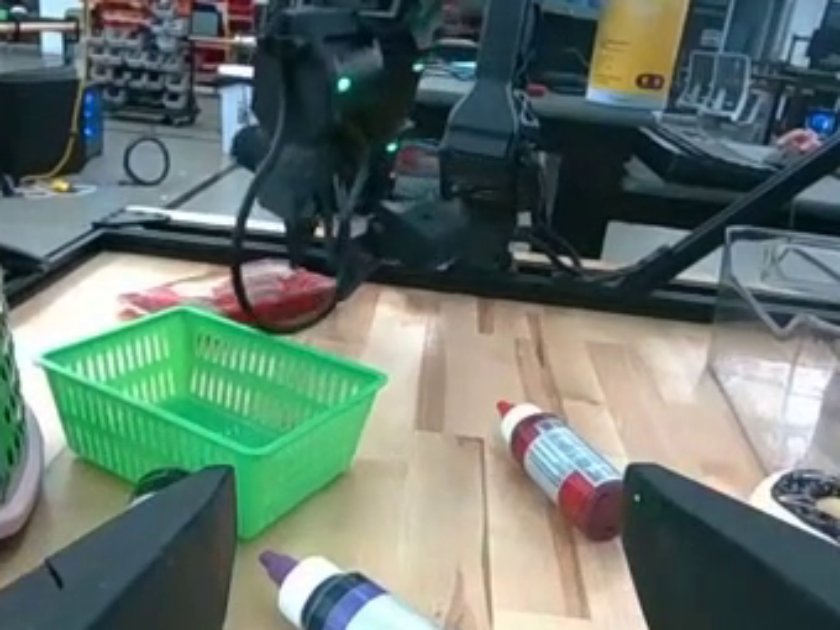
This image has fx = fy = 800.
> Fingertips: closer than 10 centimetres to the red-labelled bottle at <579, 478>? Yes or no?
no
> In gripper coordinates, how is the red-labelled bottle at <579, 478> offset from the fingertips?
9.6 centimetres right, 13.8 centimetres down, 25.6 centimetres forward
